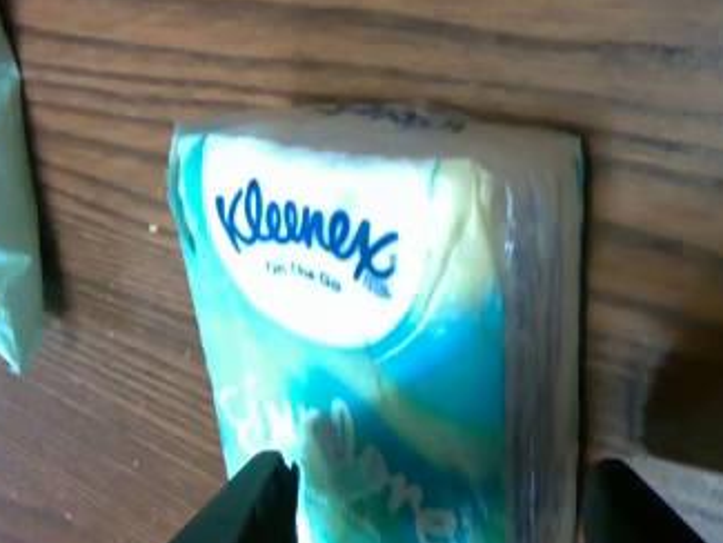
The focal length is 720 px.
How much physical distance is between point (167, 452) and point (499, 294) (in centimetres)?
12.9

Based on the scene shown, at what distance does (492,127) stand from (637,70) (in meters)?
0.019

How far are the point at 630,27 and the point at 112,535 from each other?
20.1cm

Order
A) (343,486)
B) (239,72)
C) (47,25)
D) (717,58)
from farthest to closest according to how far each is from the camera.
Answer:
(47,25) > (239,72) > (343,486) > (717,58)

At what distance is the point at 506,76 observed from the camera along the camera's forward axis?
0.304ft

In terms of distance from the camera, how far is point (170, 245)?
15.3 centimetres

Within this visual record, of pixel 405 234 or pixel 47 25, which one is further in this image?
pixel 47 25

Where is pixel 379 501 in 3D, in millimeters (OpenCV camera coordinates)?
(3, 30, 96)

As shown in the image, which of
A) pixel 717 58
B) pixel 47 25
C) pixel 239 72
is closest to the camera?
pixel 717 58

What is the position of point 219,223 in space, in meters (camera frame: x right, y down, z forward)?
(-0.018, -0.006, 0.099)

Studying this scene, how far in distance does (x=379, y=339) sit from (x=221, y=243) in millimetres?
27

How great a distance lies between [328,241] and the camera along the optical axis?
0.283 ft

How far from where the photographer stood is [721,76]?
7.6 cm

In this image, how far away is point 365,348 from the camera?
3.46 inches

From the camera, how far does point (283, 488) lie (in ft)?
0.314

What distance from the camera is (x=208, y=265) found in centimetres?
10.4

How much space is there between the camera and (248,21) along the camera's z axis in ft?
0.387

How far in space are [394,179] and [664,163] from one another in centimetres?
3.4

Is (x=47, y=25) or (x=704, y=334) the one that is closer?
(x=704, y=334)

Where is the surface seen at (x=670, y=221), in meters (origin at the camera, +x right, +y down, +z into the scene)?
(0.039, -0.006, 0.085)

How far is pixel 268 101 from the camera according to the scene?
4.78 inches

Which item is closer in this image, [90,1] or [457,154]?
[457,154]

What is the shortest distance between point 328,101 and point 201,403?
0.083 metres
